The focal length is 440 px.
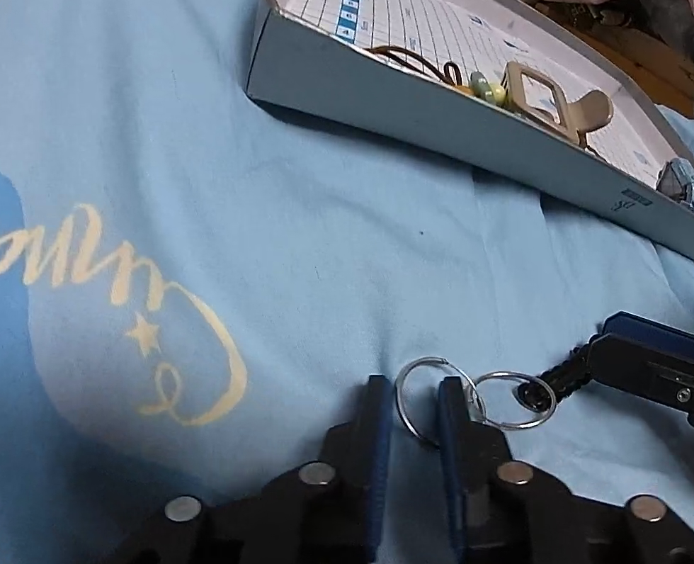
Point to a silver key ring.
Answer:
(431,402)

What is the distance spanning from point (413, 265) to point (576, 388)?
0.069m

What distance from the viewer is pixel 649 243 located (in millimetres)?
199

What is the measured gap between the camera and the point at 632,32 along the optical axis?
62.6 cm

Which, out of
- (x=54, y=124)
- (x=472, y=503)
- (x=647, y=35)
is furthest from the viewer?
(x=647, y=35)

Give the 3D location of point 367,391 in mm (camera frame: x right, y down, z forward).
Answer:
(4, 26, 103)

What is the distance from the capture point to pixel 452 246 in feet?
0.490

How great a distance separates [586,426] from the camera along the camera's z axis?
0.123m

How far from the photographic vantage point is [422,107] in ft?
0.477

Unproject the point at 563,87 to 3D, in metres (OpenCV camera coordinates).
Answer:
(0.168, -0.158, 0.294)

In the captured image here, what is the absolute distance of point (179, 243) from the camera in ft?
0.359

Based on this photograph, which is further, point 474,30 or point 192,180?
point 474,30

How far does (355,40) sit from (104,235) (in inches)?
6.20

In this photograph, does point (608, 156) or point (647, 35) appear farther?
point (647, 35)

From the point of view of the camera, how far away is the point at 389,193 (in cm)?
15.3

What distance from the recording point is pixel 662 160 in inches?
12.03

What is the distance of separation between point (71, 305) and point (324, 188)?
0.286ft

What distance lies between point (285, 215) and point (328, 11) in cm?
14.2
